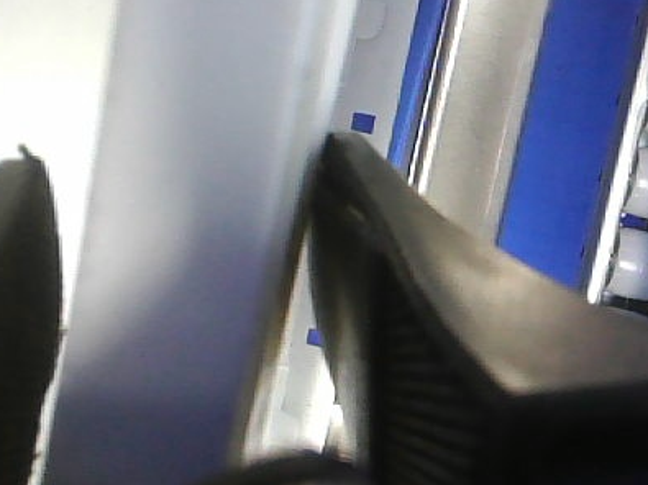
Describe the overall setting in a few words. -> Close-up among white and blue surfaces
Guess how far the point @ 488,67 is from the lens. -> 26.9 centimeters
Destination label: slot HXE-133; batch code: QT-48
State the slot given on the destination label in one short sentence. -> The slot is HXE-133.
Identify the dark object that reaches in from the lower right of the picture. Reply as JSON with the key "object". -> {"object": "gripper finger"}
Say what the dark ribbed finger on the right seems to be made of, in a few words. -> Dark plastic or rubber
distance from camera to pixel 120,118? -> 9.5 centimeters
